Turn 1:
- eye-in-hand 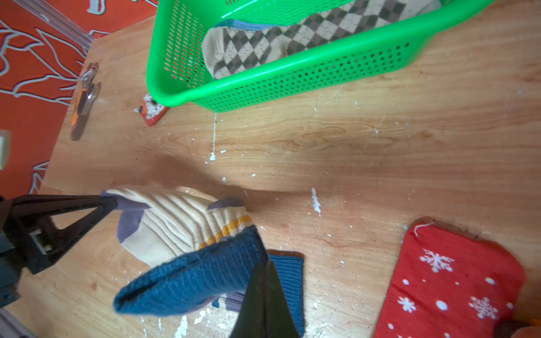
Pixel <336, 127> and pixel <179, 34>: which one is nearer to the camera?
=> pixel <336, 127>
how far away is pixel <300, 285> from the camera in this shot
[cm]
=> about 21.0 cm
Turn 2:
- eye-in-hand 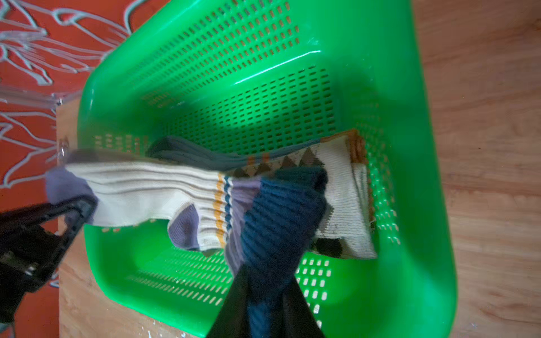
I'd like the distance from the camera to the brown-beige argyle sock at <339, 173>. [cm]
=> about 15.2 cm
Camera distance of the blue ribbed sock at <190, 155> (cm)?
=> about 27.1 cm
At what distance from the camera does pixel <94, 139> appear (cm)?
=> about 27.2 cm
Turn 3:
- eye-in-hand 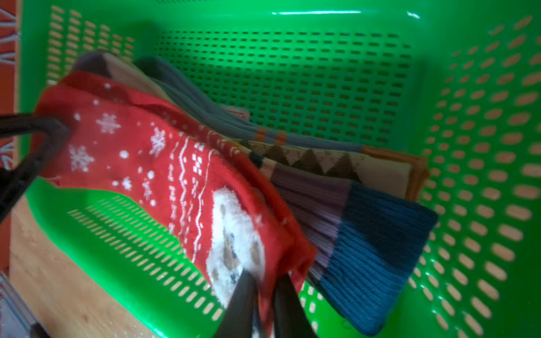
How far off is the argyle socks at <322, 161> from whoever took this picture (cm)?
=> about 13.3 cm
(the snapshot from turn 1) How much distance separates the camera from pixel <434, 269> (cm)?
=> about 17.0 cm
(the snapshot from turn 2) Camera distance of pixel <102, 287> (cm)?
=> about 24.5 cm
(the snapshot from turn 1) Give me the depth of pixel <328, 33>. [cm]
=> about 24.3 cm
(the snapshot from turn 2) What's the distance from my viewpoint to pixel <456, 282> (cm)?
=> about 8.1 cm
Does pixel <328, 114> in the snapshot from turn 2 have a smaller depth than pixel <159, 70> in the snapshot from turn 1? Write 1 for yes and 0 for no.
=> 1
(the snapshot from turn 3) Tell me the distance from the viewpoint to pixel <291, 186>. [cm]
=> about 12.5 cm
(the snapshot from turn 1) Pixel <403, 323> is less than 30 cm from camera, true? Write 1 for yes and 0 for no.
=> 1
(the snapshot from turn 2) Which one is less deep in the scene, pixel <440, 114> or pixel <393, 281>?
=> pixel <393, 281>
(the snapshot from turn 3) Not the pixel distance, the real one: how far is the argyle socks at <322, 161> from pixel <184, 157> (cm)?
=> about 9.8 cm
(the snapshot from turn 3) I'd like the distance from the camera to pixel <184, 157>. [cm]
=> about 13.6 cm
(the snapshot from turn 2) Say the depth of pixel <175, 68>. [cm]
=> about 23.0 cm
